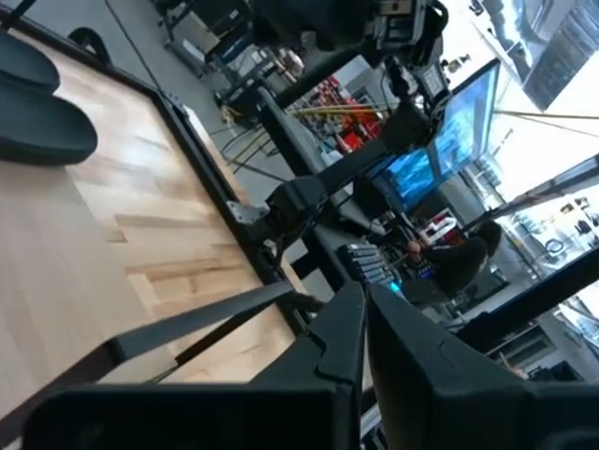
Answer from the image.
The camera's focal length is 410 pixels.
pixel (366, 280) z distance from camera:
1079 mm.
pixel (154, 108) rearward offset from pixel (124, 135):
185 mm.
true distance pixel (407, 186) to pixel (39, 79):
1215 mm.
